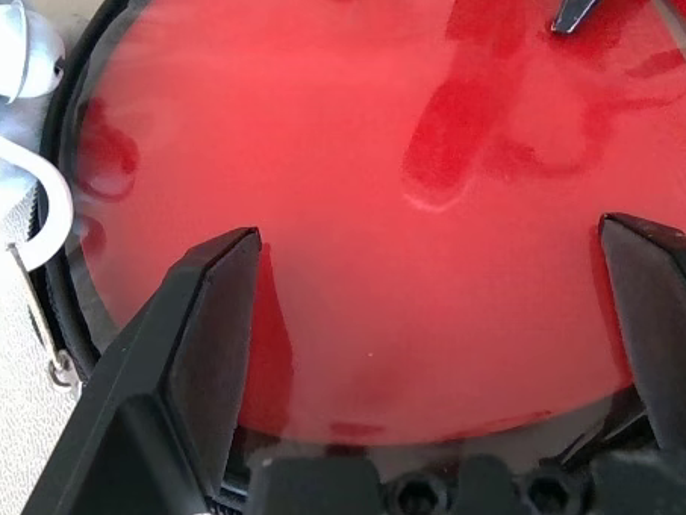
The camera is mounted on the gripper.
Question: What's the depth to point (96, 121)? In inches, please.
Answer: 6.3

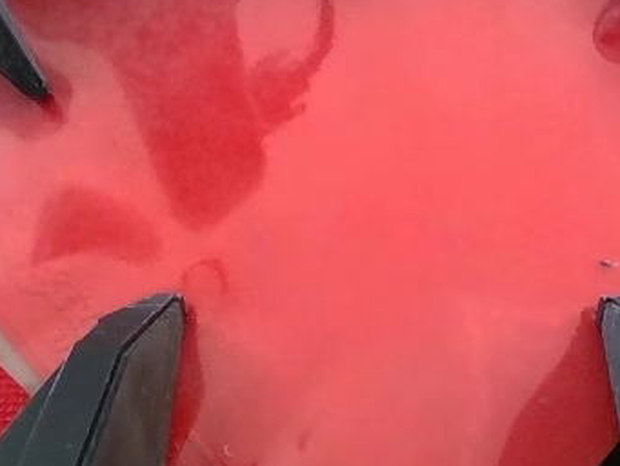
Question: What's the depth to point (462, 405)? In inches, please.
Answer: 4.5

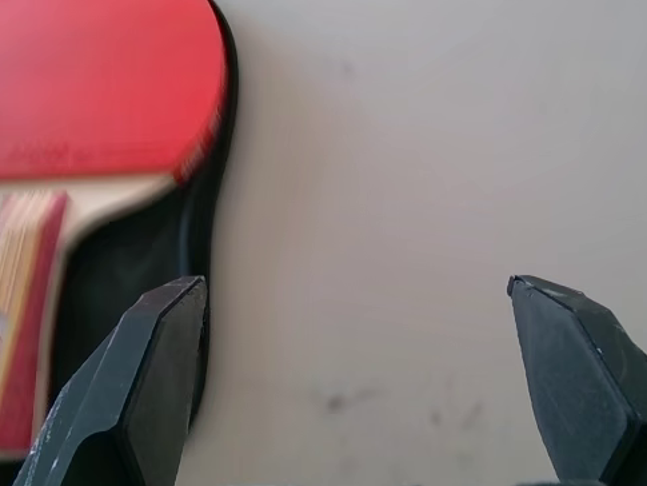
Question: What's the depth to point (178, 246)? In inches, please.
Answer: 8.2

